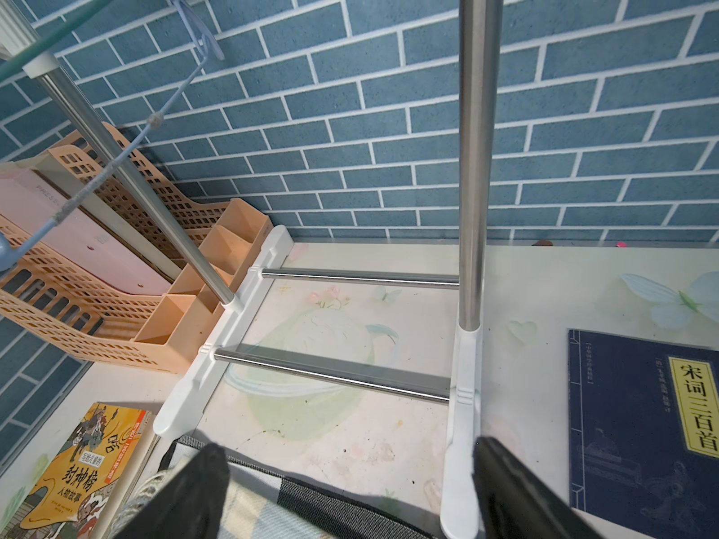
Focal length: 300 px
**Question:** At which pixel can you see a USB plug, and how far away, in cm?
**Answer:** USB plug not found

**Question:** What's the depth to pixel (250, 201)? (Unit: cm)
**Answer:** 64.0

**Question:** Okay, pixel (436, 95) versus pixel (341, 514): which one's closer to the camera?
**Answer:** pixel (341, 514)

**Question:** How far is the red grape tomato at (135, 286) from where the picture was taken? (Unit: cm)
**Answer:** not in the image

